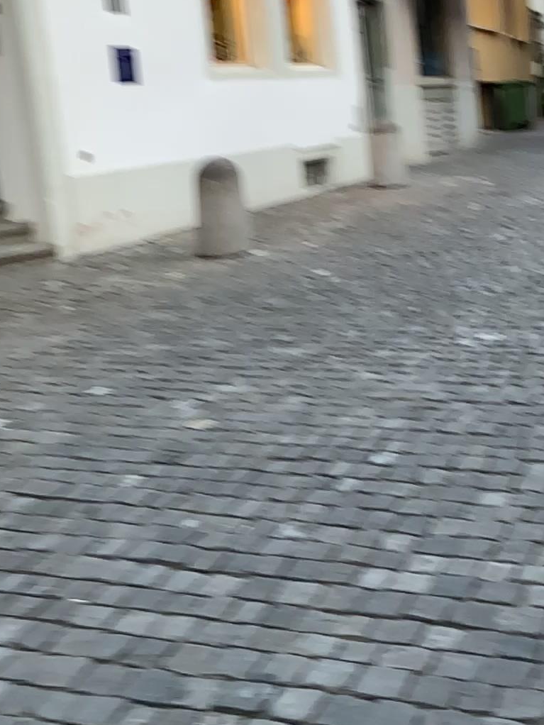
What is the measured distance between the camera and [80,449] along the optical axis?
405 cm

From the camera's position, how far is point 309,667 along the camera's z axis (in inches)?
98.8

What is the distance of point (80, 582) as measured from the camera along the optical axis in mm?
3031

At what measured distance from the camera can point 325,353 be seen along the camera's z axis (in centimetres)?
498

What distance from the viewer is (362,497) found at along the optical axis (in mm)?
3412

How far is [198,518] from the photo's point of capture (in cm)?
337

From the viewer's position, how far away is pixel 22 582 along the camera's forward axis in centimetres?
306

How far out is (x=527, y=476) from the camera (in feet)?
11.3

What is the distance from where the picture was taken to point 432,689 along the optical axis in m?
2.38

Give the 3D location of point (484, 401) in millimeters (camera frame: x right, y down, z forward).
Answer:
(779, 143, 4126)
